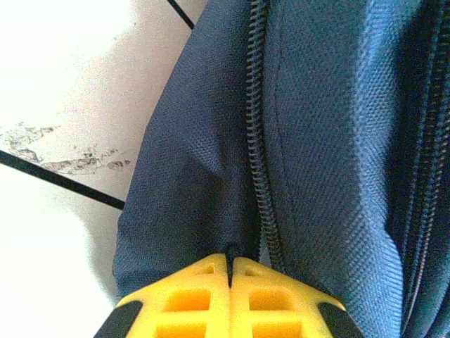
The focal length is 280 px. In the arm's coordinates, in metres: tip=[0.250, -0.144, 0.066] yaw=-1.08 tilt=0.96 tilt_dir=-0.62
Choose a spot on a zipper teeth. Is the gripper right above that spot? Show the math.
Zipper teeth: pixel (259, 177)
Where the gripper would land: (193, 259)
Error right in the image: about 0.005 m
Error up in the image: about 0.033 m
Image right, in the arm's axes = (cos(yaw), sin(yaw)) = (cos(-1.08), sin(-1.08)) = (0.471, -0.882)
Image up, in the arm's axes = (-sin(yaw), cos(yaw)) = (0.882, 0.471)
Move = error right * image right + error up * image up = 0.005 * (0.471, -0.882) + 0.033 * (0.882, 0.471) = (0.031, 0.011) m
New position = tip + move = (0.250, -0.144) + (0.031, 0.011) = (0.281, -0.133) m
Length of the move = sqrt(0.031^2 + 0.011^2) = 0.033 m
Lined up (within 0.02 m)? 0.033 >= 0.02, so no
